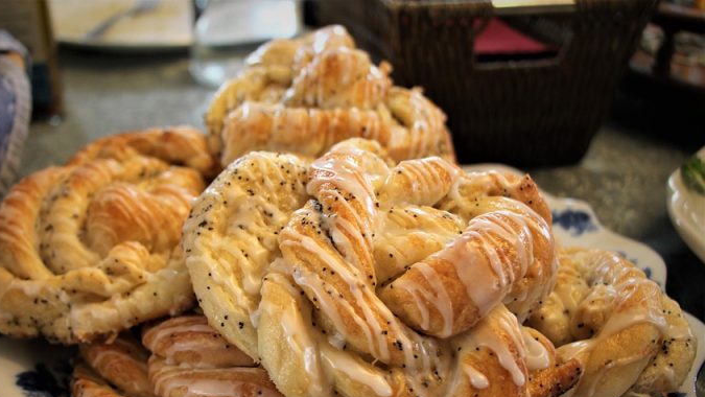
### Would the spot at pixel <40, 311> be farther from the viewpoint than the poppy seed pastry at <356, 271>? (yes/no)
Yes.

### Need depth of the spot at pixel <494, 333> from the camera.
32.2 centimeters.

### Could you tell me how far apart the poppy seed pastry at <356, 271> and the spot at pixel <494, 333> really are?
4.4 centimeters.

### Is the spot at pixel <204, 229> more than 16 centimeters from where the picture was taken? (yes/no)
Yes.

